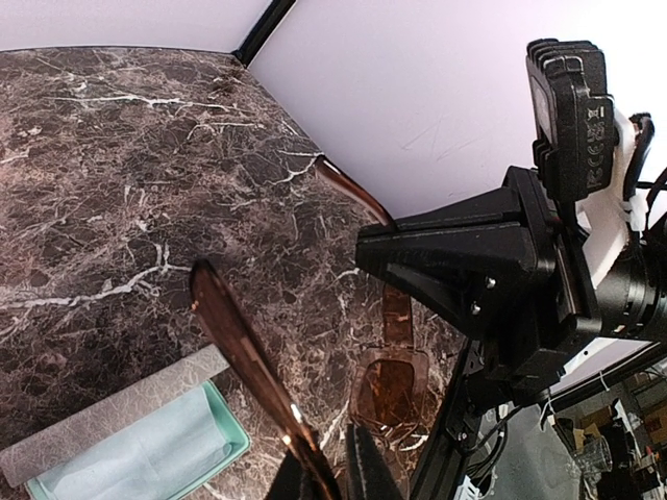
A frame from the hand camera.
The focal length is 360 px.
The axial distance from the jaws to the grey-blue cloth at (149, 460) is 5.8cm.
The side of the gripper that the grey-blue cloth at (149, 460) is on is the left.
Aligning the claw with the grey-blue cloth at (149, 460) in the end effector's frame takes 12.3cm to the left and 12.4cm down.
